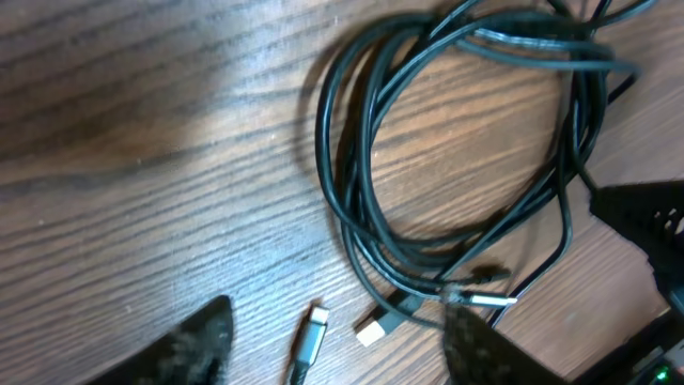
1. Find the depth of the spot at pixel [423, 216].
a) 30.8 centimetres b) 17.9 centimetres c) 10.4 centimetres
b
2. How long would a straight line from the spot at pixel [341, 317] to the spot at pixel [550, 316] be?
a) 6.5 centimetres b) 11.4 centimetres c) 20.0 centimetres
c
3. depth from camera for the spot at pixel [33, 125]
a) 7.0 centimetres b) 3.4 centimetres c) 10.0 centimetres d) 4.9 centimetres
c
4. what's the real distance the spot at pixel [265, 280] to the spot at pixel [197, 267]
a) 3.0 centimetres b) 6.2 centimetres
a
